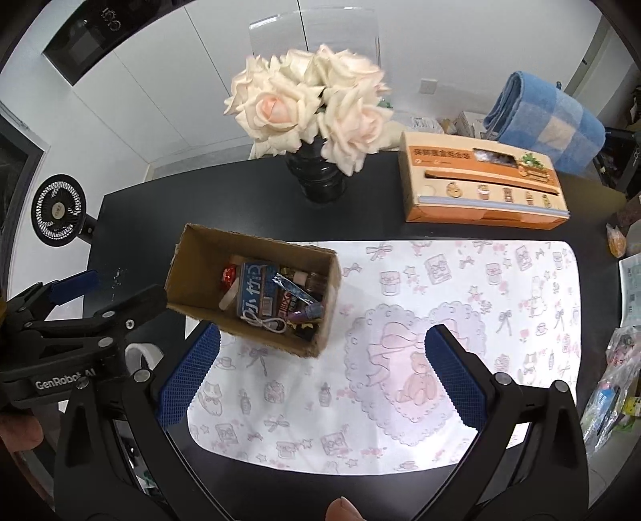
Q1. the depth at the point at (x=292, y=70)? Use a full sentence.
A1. From where the picture was taken, the point at (x=292, y=70) is about 22.9 centimeters away.

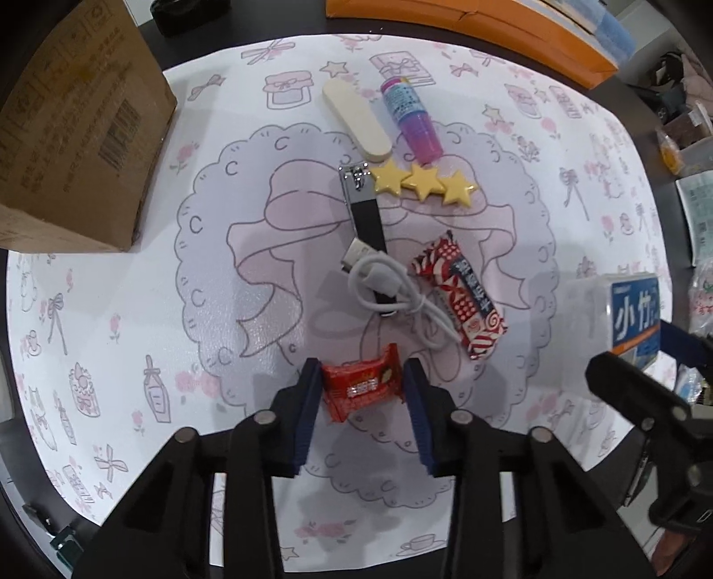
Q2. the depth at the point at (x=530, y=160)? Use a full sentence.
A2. From where the picture was taken, the point at (x=530, y=160) is about 15.2 centimeters away.

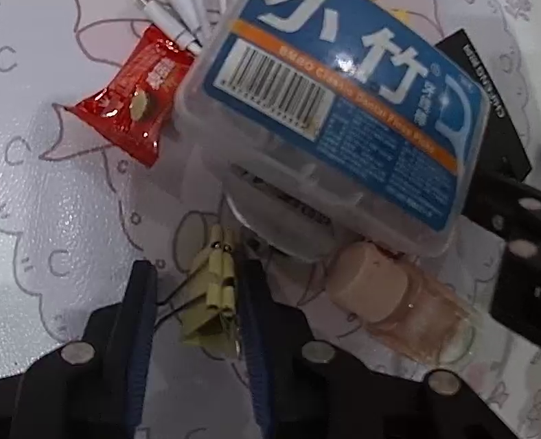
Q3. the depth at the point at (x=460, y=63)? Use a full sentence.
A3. From where the picture was taken, the point at (x=460, y=63) is about 14.5 centimeters away.

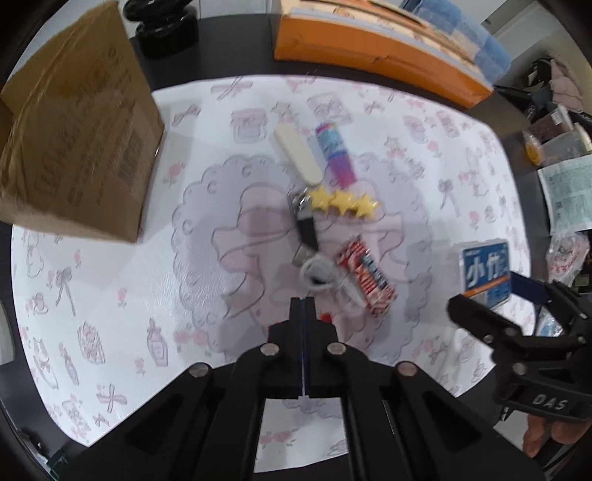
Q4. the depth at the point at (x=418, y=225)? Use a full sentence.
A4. From where the picture was taken, the point at (x=418, y=225) is about 19.9 centimeters away.

